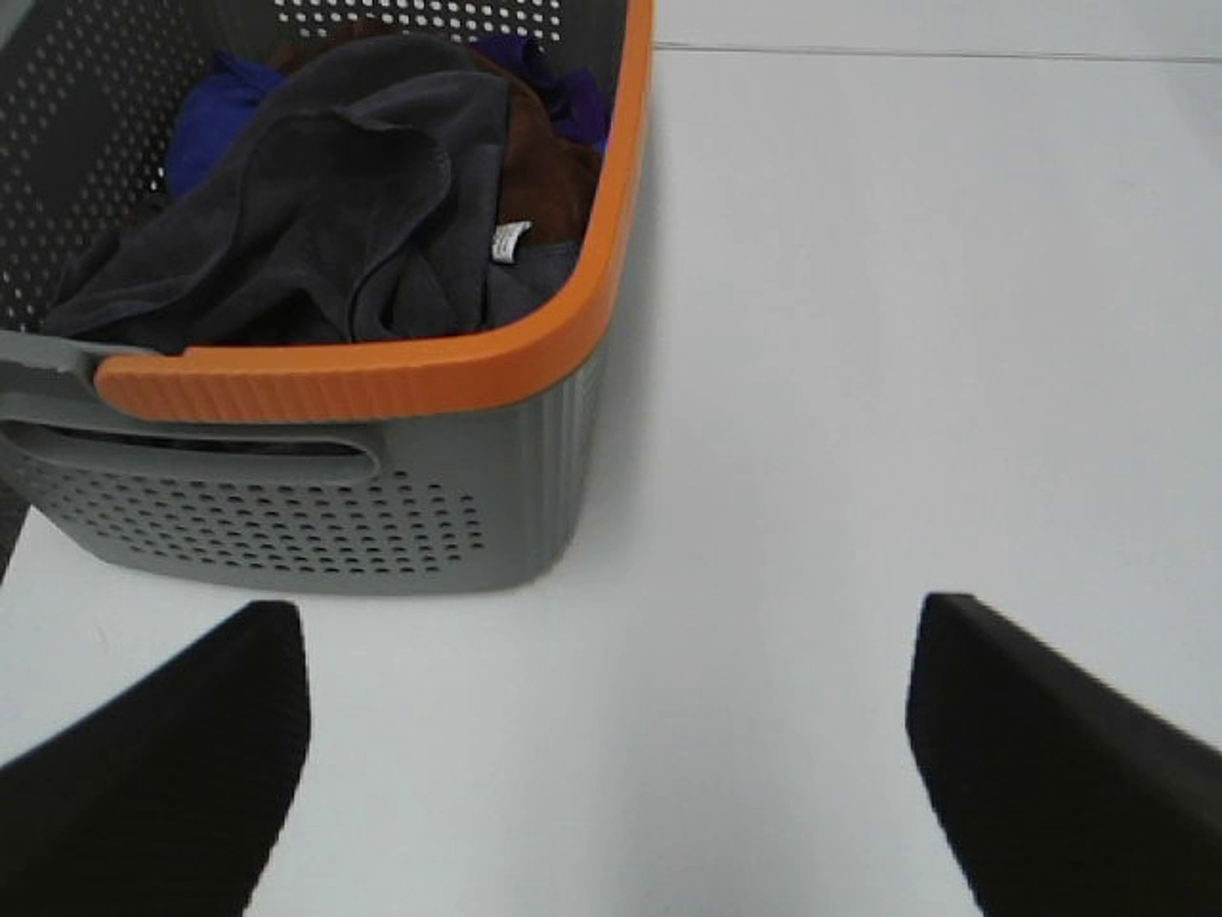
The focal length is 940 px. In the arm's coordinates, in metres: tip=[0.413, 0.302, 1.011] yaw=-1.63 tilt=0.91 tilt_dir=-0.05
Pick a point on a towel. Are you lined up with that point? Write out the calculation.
Towel: at (304, 218)
Spot straight below the gripper: (594, 888)
Offset right in the image: about -0.137 m
Offset up in the image: about 0.269 m
Image right, in the arm's axes = (cos(yaw), sin(yaw)) = (cos(-1.63), sin(-1.63)) = (-0.059, -0.998)
Image up, in the arm's axes = (-sin(yaw), cos(yaw)) = (0.998, -0.059)
Move = offset right * image right + offset up * image up = -0.137 * (-0.059, -0.998) + 0.269 * (0.998, -0.059) = (0.277, 0.121) m
Target = tip + move = (0.413, 0.302) + (0.277, 0.121) = (0.690, 0.423) m
Distance to move = sqrt(0.277^2 + 0.121^2) = 0.302 m
Lined up (within 0.02 m)? 0.302 >= 0.02, so no
